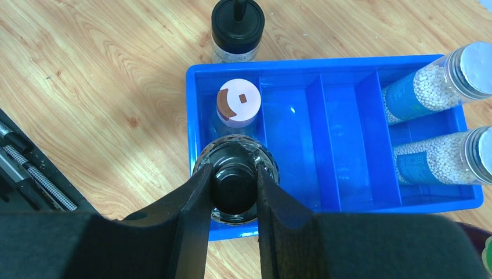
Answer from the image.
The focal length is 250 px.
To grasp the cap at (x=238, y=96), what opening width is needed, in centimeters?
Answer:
Around 5 centimeters, I'd say.
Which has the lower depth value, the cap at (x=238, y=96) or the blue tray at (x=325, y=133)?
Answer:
The cap is closer.
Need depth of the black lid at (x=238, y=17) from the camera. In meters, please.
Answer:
Looks like 0.27 meters.
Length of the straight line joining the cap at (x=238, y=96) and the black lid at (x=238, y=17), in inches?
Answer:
approx 3 inches
